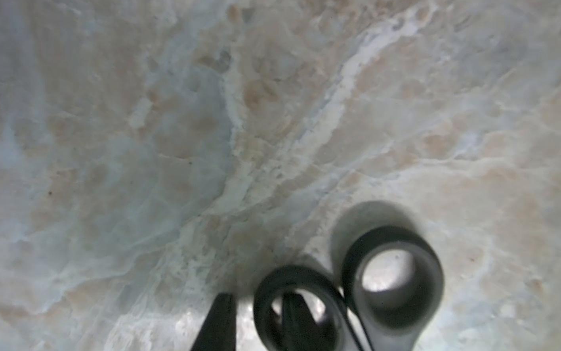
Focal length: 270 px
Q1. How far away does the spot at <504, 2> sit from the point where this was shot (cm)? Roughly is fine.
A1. 8 centimetres.

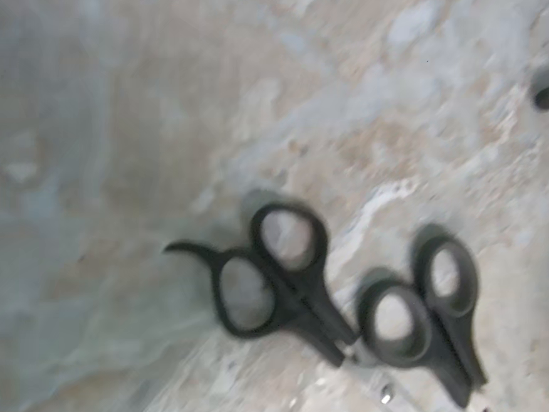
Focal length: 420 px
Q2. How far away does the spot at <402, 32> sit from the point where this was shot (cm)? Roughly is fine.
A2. 20 centimetres.

